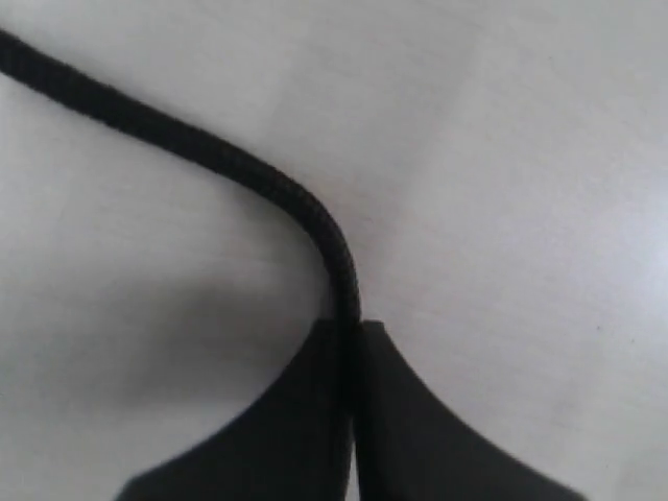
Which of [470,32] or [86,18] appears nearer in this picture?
[86,18]

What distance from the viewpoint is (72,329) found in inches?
4.56

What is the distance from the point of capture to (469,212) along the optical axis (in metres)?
0.145

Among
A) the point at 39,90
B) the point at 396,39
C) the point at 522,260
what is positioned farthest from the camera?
the point at 522,260

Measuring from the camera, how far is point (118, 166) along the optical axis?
0.112m

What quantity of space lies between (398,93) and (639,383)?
0.138m

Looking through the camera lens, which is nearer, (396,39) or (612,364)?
(396,39)

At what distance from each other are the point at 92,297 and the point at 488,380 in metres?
0.115

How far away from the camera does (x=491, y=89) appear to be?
13.9 cm

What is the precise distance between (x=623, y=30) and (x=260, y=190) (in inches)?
4.55

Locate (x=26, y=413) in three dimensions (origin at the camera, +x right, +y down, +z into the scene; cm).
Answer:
(-6.8, 4.1, 11.6)

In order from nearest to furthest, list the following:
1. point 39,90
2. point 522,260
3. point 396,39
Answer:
point 39,90, point 396,39, point 522,260

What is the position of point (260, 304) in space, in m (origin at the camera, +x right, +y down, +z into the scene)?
(-0.018, 0.019, 0.129)

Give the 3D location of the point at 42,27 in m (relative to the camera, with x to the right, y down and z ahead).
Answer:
(-0.057, -0.040, 0.102)

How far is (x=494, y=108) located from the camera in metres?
0.140

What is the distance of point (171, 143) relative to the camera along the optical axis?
4.38 inches

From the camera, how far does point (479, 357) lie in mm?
157

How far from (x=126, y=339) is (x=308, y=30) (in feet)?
0.272

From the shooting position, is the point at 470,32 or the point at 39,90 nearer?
the point at 39,90

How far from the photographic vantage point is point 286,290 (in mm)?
131

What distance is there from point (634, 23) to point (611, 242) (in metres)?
0.066

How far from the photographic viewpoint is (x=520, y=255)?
15.4 centimetres
